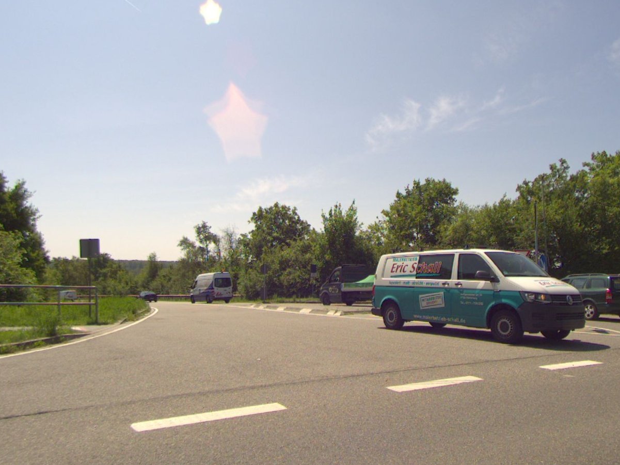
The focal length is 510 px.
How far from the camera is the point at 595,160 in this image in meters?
42.6

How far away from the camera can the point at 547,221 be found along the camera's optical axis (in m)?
35.3

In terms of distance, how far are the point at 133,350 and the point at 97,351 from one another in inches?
24.0

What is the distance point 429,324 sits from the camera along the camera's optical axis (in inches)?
522

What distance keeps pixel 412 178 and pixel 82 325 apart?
3866 cm

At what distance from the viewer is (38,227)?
4248cm

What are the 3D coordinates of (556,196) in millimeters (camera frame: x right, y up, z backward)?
(16956, 2362, -35317)

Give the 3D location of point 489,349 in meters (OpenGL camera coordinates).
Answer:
(3.10, -1.95, -8.69)

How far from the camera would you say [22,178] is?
41355 millimetres

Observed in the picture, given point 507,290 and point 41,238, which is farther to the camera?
point 41,238

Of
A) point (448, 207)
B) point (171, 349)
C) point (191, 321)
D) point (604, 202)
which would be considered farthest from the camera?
point (448, 207)

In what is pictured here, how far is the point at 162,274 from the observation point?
79.2 meters

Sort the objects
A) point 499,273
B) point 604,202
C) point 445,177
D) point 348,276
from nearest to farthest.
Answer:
point 499,273 → point 348,276 → point 604,202 → point 445,177

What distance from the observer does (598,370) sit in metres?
7.11

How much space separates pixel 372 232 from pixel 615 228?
17020 millimetres

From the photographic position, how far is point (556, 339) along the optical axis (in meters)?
10.2

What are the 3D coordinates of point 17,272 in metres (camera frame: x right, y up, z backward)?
(-18.58, -2.43, -31.98)

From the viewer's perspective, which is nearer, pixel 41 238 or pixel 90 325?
pixel 90 325

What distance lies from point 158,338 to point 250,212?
46.5m

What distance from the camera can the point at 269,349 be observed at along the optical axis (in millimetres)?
8675

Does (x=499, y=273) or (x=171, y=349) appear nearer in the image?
(x=171, y=349)

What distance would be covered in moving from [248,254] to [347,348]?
44.7 meters

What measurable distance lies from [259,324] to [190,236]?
60.5 meters
